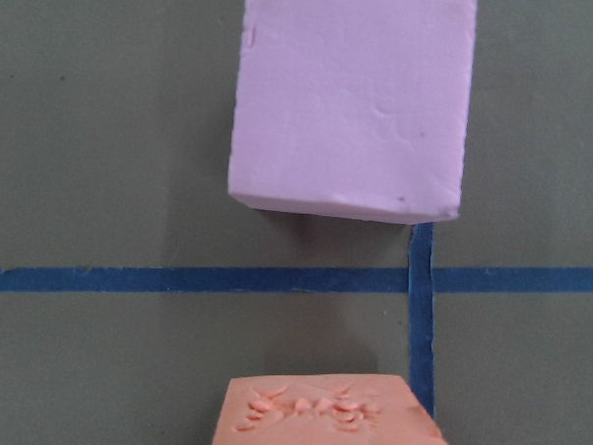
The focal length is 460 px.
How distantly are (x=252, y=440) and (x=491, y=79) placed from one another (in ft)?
0.52

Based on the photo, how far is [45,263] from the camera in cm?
18.3

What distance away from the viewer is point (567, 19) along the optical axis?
186mm

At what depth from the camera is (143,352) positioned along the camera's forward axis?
182mm

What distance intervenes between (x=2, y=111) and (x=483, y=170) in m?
0.20

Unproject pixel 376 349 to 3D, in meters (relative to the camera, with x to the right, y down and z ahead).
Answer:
(0.032, 0.051, 0.182)

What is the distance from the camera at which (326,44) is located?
0.412 ft

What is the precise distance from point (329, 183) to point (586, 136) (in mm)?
125

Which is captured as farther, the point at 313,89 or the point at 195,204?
the point at 195,204

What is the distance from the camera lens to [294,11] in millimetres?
126

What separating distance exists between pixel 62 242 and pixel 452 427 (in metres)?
0.17

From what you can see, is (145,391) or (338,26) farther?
(145,391)

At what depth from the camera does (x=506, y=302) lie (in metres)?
0.18

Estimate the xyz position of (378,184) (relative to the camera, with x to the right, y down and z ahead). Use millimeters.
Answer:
(22, -10, 124)

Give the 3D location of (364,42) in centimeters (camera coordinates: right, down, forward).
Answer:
(1.9, -4.9, 12.6)

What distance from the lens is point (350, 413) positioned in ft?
0.42

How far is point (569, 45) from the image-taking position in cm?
18.5

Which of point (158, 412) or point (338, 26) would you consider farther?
point (158, 412)

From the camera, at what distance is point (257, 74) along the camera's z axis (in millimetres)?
125

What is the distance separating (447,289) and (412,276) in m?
0.01
